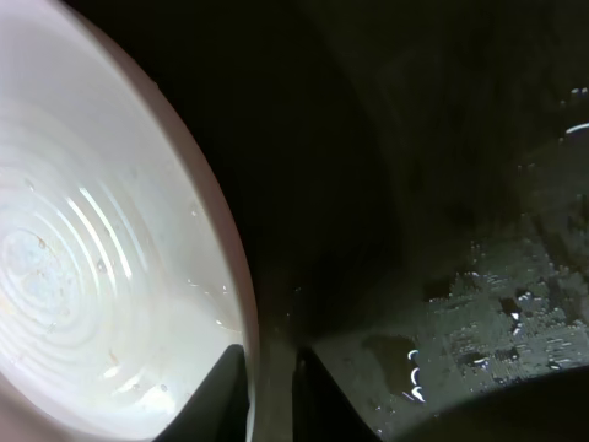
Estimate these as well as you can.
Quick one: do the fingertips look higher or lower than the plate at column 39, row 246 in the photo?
lower
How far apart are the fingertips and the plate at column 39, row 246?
approx 3.5 inches
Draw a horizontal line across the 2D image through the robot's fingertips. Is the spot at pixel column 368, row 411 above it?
no
